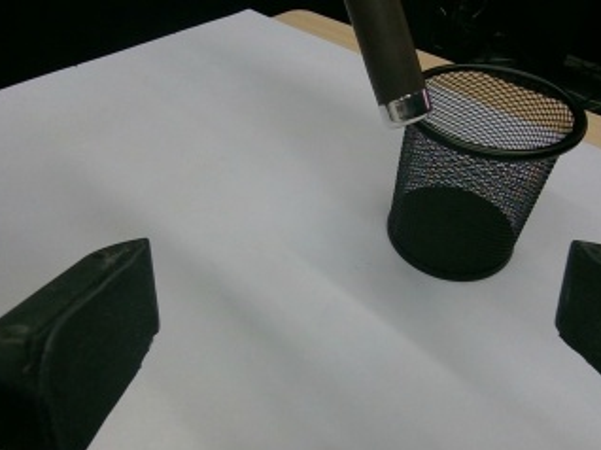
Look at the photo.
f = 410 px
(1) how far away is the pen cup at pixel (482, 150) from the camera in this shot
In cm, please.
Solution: 18.0 centimeters
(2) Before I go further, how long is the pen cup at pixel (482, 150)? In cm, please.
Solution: 12.6 centimeters
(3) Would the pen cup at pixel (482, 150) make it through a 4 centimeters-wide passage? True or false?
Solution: false
